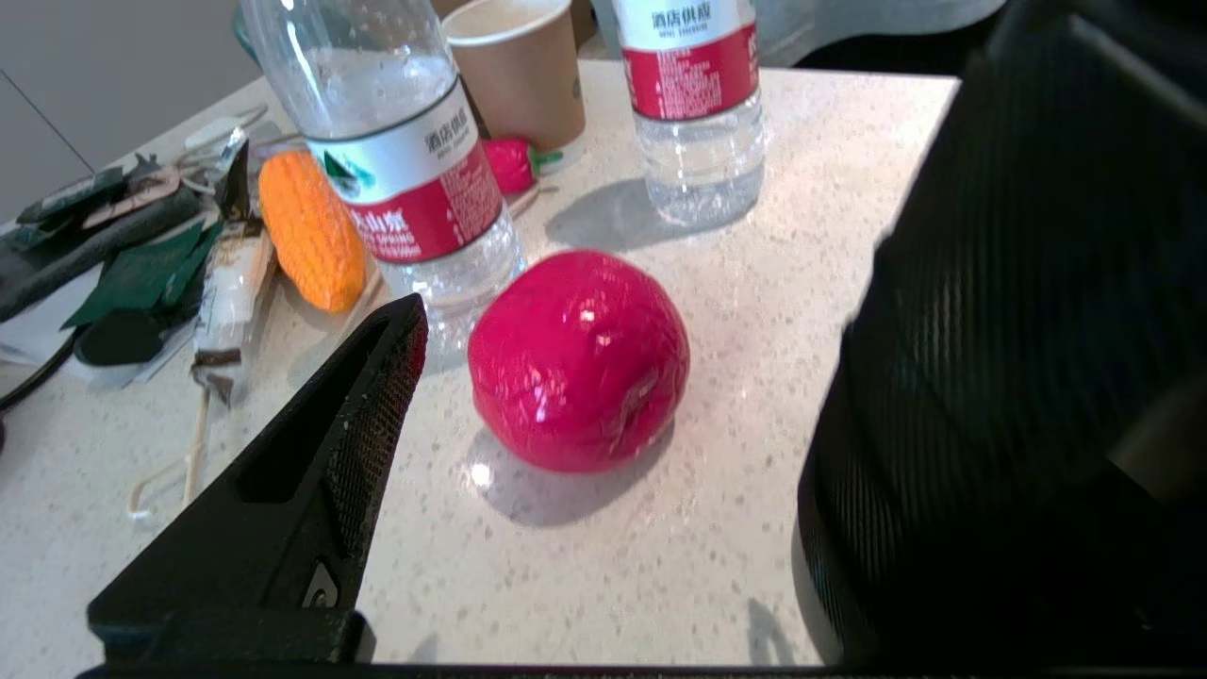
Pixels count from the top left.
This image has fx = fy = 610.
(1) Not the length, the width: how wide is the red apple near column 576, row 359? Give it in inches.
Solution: 3.0
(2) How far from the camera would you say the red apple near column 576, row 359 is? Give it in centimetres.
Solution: 19.5
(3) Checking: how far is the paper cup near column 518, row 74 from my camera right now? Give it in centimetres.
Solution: 34.7
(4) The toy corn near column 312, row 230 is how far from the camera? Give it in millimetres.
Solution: 334
